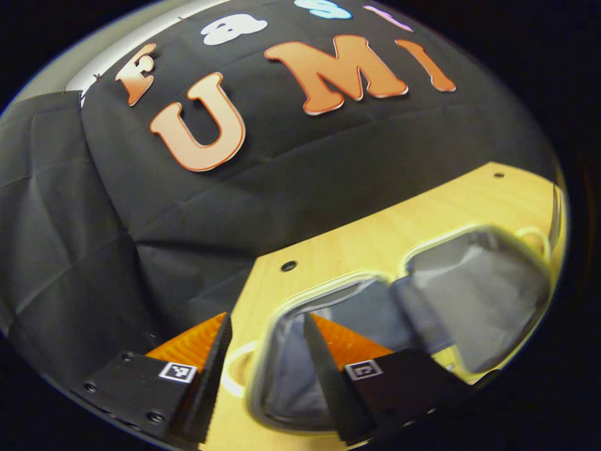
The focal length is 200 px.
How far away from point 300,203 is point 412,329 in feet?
1.76

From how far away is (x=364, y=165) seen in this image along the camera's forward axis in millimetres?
601

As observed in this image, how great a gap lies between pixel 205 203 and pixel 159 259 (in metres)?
0.32

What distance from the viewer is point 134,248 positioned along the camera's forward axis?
1.902ft

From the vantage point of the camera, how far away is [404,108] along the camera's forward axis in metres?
0.50

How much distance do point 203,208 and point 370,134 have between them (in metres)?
0.63

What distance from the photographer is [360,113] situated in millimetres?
512

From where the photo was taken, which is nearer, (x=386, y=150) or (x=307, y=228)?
(x=386, y=150)

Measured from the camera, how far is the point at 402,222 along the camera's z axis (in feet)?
1.90

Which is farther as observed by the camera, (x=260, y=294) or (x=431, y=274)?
(x=260, y=294)

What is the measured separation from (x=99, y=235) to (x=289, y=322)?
2.292ft

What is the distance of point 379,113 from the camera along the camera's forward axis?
51.3 centimetres

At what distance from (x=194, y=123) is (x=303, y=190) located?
1.429 ft

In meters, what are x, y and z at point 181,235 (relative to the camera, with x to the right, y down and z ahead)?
(-0.439, 0.043, 0.647)

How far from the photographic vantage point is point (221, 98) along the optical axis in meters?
0.46

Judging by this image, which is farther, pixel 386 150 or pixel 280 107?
pixel 386 150

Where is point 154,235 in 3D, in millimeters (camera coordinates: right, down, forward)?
(-548, 40, 614)

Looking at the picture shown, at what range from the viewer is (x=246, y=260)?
2.524ft

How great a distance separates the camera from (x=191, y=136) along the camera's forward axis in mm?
515

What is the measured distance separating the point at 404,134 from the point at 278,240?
0.62 metres

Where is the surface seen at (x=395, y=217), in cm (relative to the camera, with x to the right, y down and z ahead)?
(32.5, -3.3, 62.3)
